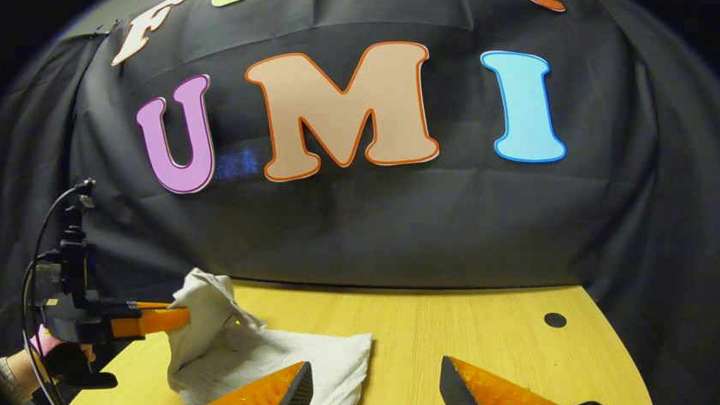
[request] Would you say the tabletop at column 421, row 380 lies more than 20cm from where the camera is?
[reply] Yes.
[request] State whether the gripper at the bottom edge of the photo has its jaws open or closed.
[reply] Open, with a gap between them
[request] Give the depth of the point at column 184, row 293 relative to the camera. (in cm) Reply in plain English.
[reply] The point at column 184, row 293 sits 34.4cm from the camera.
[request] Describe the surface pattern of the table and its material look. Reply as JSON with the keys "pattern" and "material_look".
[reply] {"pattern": "fine wood grain", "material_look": "light yellowish wood"}
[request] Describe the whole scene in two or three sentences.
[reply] A pale cloth lies on a light wooden table, with one part raised next to the orange-tipped jaws of a hand-held gripper on the left. Two more orange jaws reach in from the bottom edge. Behind the table hangs a black fabric backdrop decorated with large colourful letters.
